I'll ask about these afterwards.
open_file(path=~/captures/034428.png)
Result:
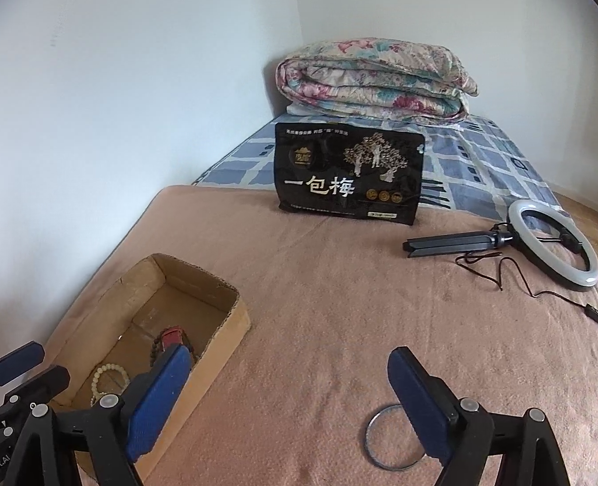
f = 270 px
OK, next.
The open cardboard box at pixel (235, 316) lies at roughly 11 inches from the camera.
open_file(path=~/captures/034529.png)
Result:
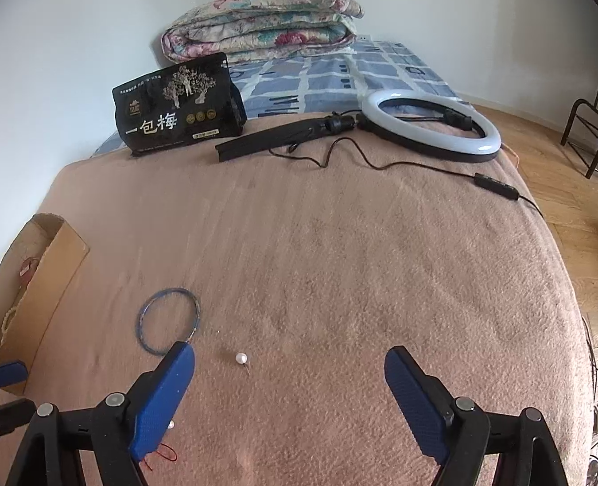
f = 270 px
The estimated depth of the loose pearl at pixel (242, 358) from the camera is 8 inches.
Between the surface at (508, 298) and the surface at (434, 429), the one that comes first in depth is the surface at (434, 429).
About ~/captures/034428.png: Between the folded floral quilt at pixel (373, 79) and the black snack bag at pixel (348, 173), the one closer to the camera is the black snack bag.
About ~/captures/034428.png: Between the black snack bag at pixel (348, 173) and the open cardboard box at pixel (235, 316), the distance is 11 inches.
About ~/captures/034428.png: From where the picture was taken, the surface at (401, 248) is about 15 inches away.
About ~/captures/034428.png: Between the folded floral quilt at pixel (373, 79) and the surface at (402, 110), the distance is 6 inches.
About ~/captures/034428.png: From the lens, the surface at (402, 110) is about 35 inches away.
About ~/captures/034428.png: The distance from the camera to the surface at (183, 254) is 17 inches.
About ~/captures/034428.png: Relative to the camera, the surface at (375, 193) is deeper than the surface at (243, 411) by 7 inches.
